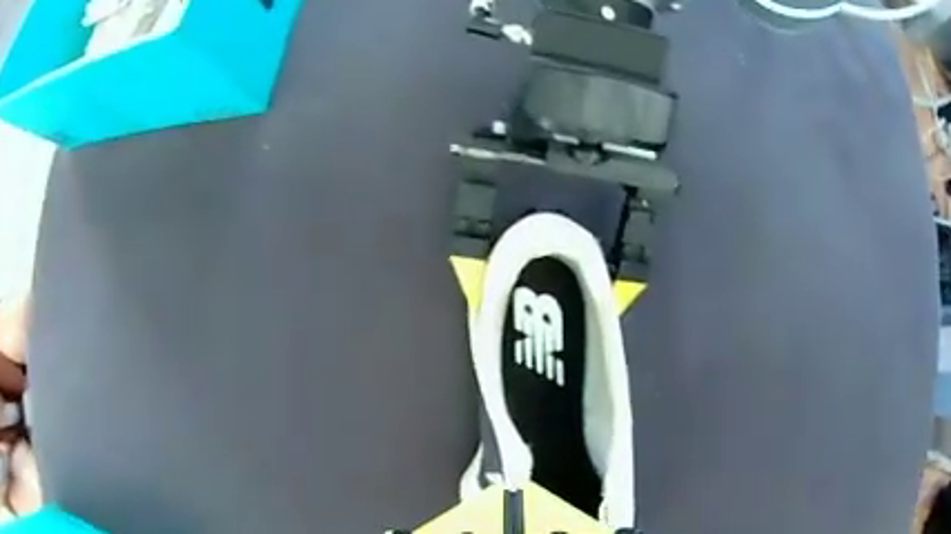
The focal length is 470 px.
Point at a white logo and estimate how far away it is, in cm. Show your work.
Location: (537, 317)
Edges: (537, 294), (537, 372)
Apparent span = 372 - 294 = 78 px
Real span ~ 4.8 cm
Distance from the camera = focal length * real span / apparent span = 470 * 4.8 / 78 = 28.9 cm
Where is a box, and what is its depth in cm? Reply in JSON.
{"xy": [181, 83], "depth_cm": 25.7}
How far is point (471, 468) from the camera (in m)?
0.307
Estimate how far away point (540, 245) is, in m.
0.241
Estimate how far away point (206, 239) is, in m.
0.325
